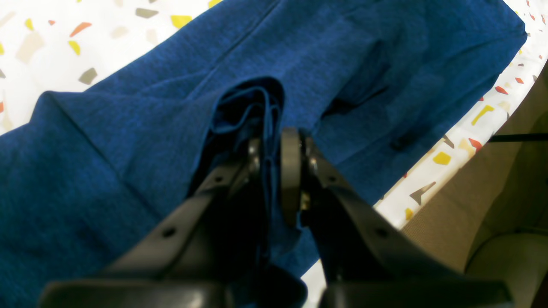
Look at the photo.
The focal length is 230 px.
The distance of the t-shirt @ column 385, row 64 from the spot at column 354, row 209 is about 0.132 m.
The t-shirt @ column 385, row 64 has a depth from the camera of 0.161 m.
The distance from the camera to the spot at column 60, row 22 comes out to 0.128 m.
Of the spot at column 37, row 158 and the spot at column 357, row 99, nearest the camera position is the spot at column 37, row 158.
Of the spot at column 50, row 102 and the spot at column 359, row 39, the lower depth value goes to the spot at column 50, row 102.
